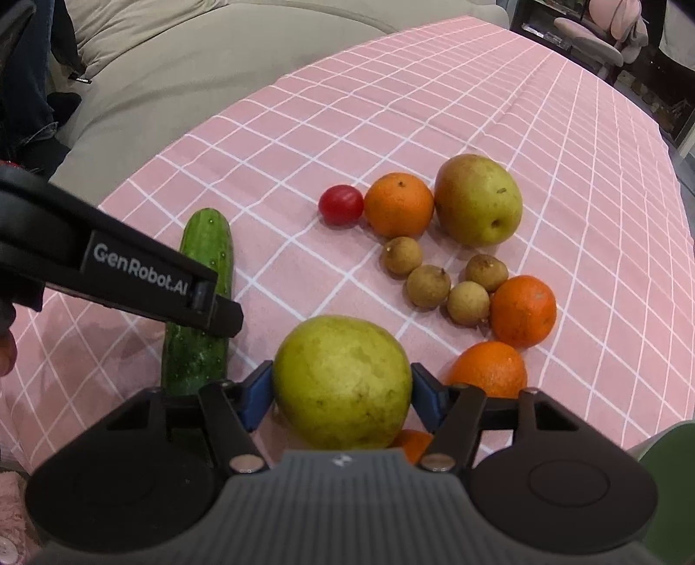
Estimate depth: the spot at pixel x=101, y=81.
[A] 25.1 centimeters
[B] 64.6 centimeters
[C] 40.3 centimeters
[C] 40.3 centimeters

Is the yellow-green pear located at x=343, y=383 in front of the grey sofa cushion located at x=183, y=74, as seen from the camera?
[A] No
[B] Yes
[B] Yes

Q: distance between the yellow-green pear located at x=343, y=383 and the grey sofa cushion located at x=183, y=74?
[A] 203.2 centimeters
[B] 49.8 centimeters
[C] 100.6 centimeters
[B] 49.8 centimeters

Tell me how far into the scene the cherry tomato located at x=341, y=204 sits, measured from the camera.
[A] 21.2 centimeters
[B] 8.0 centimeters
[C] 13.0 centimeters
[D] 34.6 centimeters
[A] 21.2 centimeters

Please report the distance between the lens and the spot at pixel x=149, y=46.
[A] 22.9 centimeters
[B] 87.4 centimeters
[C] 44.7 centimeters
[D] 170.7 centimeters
[C] 44.7 centimeters

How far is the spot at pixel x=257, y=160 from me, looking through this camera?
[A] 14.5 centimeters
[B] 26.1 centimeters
[B] 26.1 centimeters

